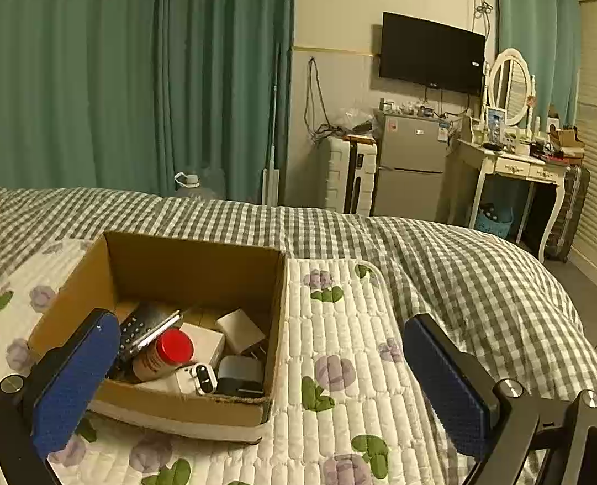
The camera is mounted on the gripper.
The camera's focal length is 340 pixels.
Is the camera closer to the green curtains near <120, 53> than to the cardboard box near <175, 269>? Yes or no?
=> no
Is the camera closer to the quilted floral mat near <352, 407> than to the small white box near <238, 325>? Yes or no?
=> yes
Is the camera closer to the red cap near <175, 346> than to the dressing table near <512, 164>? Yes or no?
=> yes
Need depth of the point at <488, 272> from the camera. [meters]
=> around 0.406 m
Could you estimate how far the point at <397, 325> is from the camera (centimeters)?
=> around 42.2 cm
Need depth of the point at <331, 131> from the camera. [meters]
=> around 2.019 m
